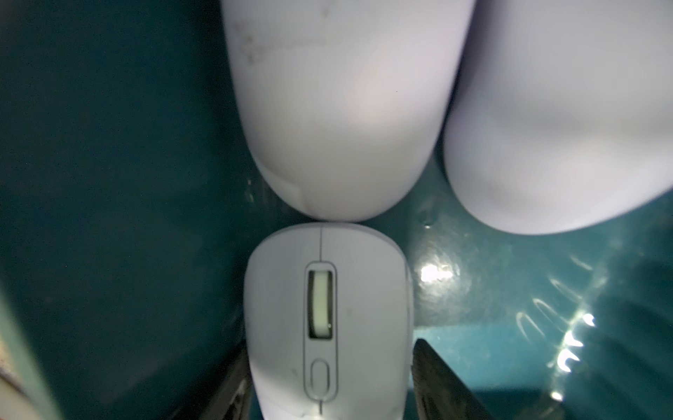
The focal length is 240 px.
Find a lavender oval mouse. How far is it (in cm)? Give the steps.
Pixel: (327, 309)
Edges: (245, 321), (413, 321)
Size in pixels = 413 − 245 = 168 px
Actual size ≈ 5.9 cm
Depth = focal length × actual size / size in pixels = 240 × 5.9 / 168 = 8.4 cm
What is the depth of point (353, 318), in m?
0.077
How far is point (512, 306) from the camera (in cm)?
9.6
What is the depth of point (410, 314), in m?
0.082
